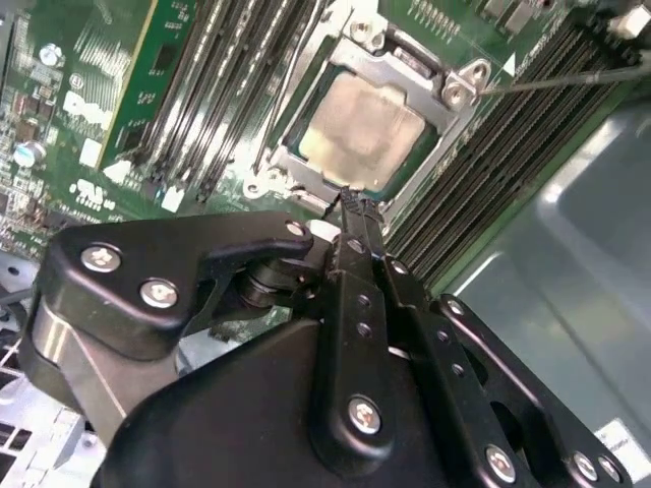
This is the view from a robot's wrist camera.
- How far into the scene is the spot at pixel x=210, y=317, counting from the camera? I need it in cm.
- 9.8 cm
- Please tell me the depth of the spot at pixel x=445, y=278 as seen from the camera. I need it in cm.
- 21.8 cm
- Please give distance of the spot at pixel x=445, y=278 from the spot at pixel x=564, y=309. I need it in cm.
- 6.7 cm
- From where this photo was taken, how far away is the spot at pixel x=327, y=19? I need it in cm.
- 15.1 cm
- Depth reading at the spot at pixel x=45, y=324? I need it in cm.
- 6.8 cm
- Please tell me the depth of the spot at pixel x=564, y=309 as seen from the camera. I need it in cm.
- 15.8 cm
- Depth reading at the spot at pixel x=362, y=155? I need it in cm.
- 17.4 cm
